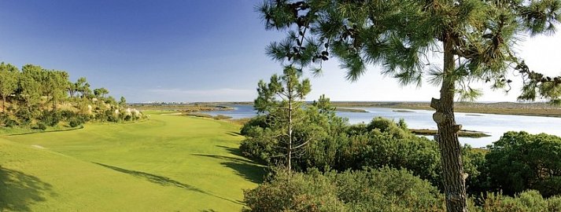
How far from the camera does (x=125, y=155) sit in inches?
473

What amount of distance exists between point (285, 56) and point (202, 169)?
28.6 ft

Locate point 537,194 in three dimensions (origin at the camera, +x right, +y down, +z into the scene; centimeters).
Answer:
(612, 211, 658)

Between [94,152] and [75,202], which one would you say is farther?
[94,152]

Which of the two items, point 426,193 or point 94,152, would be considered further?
point 94,152

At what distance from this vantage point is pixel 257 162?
14648 mm

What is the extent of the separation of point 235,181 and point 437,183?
788cm

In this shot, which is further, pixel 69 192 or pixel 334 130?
pixel 334 130

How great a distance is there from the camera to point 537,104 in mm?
3279

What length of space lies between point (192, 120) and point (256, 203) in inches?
1192

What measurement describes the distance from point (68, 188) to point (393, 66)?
19.7 feet

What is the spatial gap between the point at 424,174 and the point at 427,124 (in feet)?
122

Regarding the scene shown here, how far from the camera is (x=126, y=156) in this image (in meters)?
11.7

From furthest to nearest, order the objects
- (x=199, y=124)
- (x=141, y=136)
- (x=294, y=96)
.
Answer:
(x=199, y=124) > (x=141, y=136) > (x=294, y=96)

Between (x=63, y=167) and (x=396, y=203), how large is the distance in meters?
7.33

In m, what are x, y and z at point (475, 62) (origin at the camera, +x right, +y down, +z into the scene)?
(1.62, -0.36, 2.29)

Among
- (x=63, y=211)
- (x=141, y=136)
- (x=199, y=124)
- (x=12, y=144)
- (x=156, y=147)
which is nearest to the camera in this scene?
(x=63, y=211)

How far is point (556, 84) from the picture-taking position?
297 centimetres

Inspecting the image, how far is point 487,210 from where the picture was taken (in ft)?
17.9

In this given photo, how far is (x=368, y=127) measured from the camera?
61.5ft

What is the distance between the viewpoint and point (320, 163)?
509 inches

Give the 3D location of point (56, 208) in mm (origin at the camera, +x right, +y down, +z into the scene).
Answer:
(-3657, 1674, 4496)

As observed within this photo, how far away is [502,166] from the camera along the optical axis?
34.6ft
